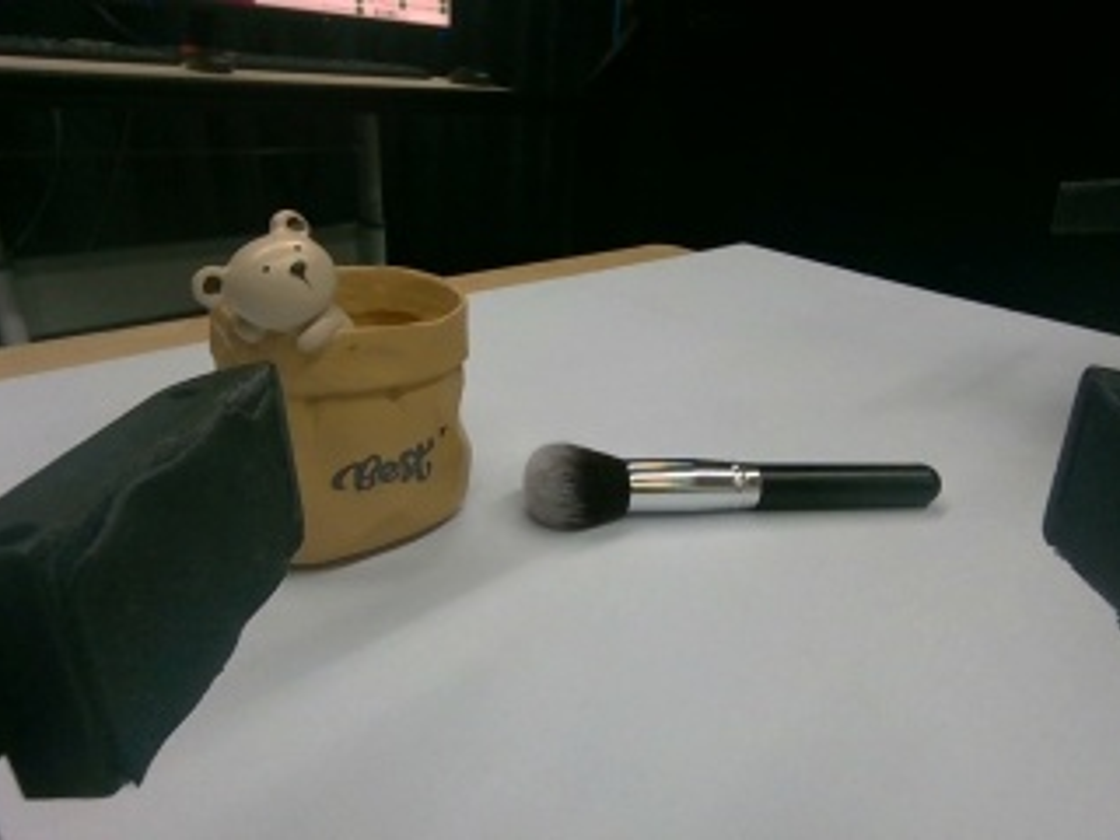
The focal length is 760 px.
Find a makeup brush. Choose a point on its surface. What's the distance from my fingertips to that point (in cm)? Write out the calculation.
Where the fingertips would meet: at (687, 433), depth ≈ 11.2 cm
Makeup brush: at (586, 484), depth ≈ 26.7 cm
Ahead = object depth - fingertip depth = 26.7 - 11.2 = 15.5 cm
Right of the fingertips ≈ -2.1 cm
Down from the fingertips ≈ 2.1 cm
Distance = sqrt(ahead^2 + right^2 + down^2) = sqrt(15.5^2 + (-2.1)^2 + 2.1^2) = 15.8 cm
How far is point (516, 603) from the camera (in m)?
0.23
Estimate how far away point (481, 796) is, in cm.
17.1
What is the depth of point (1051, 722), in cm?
20.5
